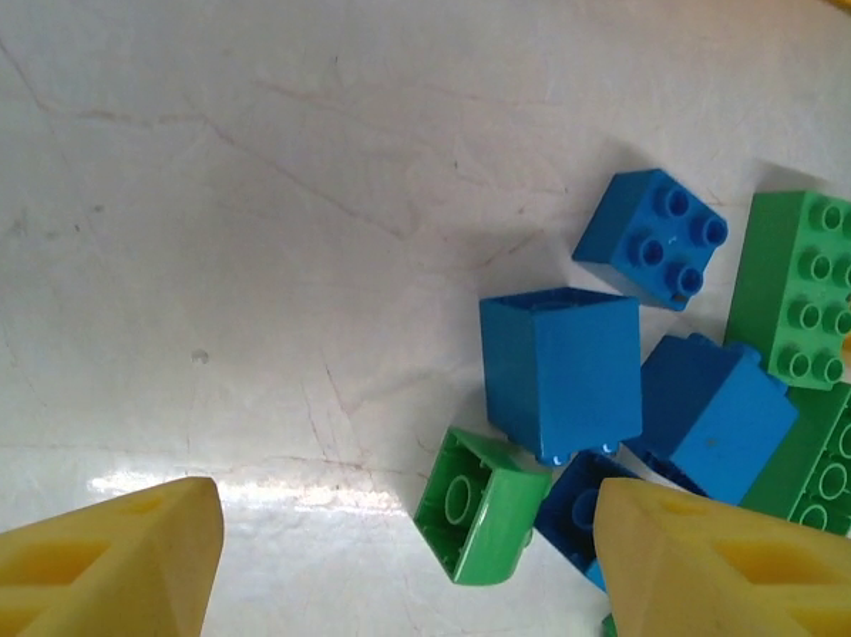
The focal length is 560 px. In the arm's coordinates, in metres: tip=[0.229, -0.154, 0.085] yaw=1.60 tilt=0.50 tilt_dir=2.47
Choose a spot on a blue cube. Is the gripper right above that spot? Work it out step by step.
Blue cube: at (651, 238)
Where the gripper would land: (326, 406)
Error right in the picture ~ 0.085 m
Error up in the picture ~ 0.046 m
Picture right, in the arm's axes = (cos(yaw), sin(yaw)) = (cos(1.60), sin(1.60)) = (-0.029, 1.000)
Picture up, in the arm's axes = (-sin(yaw), cos(yaw)) = (-1.000, -0.029)
Move = error right * picture right + error up * picture up = 0.085 * (-0.029, 1.000) + 0.046 * (-1.000, -0.029) = (-0.048, 0.084) m
Target = tip + move = (0.229, -0.154) + (-0.048, 0.084) = (0.181, -0.070) m
Distance to move = sqrt((-0.048)**2 + 0.084**2) = 0.097 m
Lined up (within 0.02 m)? 0.097 >= 0.02, so no
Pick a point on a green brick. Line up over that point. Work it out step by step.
Green brick: at (800, 268)
Where the gripper would land: (326, 406)
Error right in the picture ~ 0.148 m
Error up in the picture ~ 0.037 m
Picture right, in the arm's axes = (cos(yaw), sin(yaw)) = (cos(1.60), sin(1.60)) = (-0.029, 1.000)
Picture up, in the arm's axes = (-sin(yaw), cos(yaw)) = (-1.000, -0.029)
Move = error right * picture right + error up * picture up = 0.148 * (-0.029, 1.000) + 0.037 * (-1.000, -0.029) = (-0.041, 0.147) m
Target = tip + move = (0.229, -0.154) + (-0.041, 0.147) = (0.188, -0.007) m
Distance to move = sqrt((-0.041)**2 + 0.147**2) = 0.153 m
Lined up to begin with (within 0.02 m)? 0.153 >= 0.02, so no
